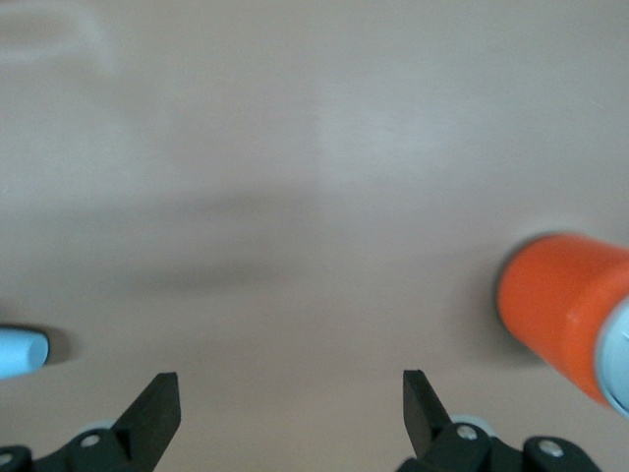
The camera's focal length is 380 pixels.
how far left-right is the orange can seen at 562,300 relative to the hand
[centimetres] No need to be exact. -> Close to 30 cm right.
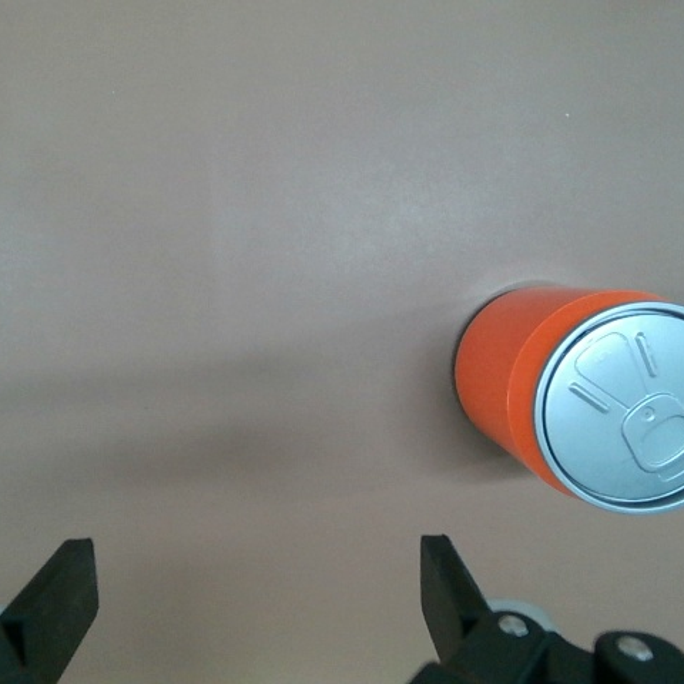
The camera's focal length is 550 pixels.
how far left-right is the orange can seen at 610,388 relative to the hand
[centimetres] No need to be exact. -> Close to 25 cm right.
